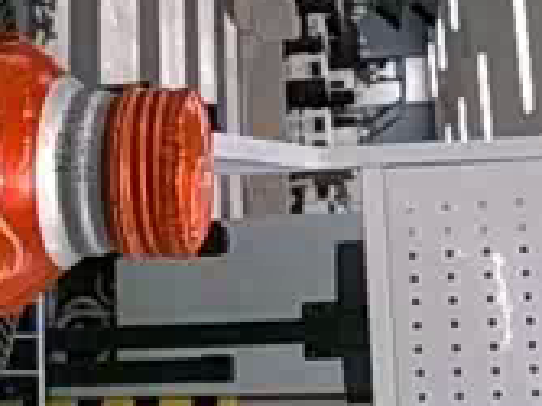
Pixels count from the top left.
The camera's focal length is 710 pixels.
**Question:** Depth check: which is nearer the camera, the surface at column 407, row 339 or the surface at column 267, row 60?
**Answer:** the surface at column 407, row 339

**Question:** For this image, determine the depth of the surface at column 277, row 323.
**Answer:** about 1.40 m

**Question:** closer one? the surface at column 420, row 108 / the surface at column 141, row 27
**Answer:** the surface at column 141, row 27

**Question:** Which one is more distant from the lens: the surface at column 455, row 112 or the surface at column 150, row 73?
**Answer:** the surface at column 455, row 112

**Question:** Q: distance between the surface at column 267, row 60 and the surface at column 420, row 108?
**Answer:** about 2.42 m

